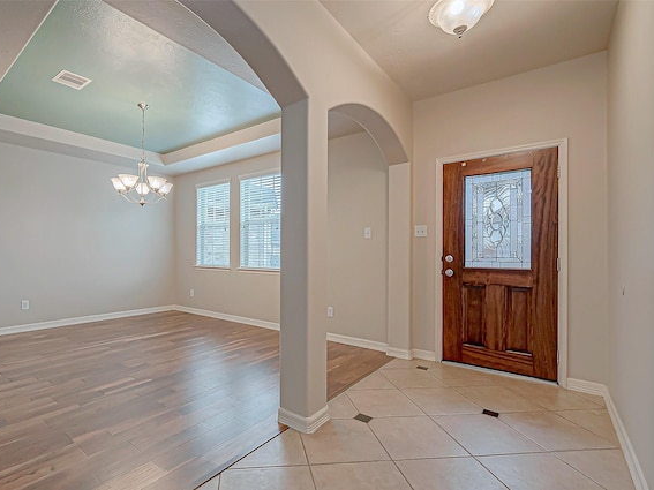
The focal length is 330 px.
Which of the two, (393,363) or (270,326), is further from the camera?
(270,326)

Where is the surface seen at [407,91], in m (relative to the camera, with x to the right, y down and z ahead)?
(0.80, -1.52, 3.34)

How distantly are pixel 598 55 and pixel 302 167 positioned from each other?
102 inches

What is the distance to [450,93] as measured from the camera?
11.0 ft

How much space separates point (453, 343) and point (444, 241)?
101cm

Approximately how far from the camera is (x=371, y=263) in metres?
4.03

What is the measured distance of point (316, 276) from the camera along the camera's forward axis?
218 cm

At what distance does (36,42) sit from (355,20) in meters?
2.46

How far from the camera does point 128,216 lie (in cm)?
573

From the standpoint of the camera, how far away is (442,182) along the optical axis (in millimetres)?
3414

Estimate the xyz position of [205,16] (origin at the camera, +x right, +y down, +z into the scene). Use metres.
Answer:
(-0.64, -1.20, 1.73)

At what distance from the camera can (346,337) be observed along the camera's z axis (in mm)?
4195

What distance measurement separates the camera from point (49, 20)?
2277 mm

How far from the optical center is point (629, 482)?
1.68 metres

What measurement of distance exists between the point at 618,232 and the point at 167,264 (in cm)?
647

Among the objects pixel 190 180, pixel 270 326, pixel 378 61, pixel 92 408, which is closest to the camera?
pixel 92 408

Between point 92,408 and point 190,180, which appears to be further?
point 190,180

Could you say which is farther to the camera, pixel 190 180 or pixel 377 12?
pixel 190 180

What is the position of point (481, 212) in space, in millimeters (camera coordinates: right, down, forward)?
(1464, -306, 3224)

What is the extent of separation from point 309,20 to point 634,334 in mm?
2622

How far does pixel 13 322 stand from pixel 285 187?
4.86 metres

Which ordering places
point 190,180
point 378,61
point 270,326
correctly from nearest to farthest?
1. point 378,61
2. point 270,326
3. point 190,180

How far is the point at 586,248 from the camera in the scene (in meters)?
2.78
